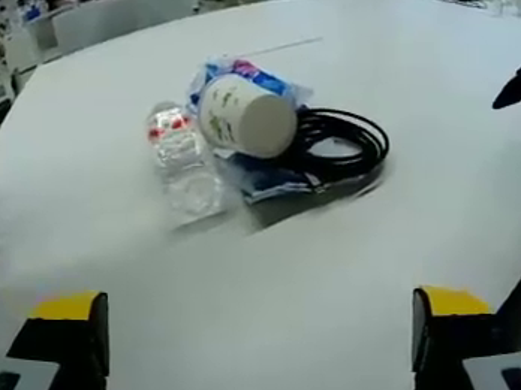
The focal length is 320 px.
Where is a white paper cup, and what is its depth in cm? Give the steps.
Position in the image: (246, 120)
Edge pixels: (231, 148), (261, 88)
Apparent size = sqrt((261 - 231)^2 + (148 - 88)^2) = 67 px
Real size: about 5.5 cm
Depth = focal length * real size / apparent size = 320 * 5.5 / 67 = 26.3 cm
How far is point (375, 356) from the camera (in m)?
0.156
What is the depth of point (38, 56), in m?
2.035
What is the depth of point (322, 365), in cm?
15.8
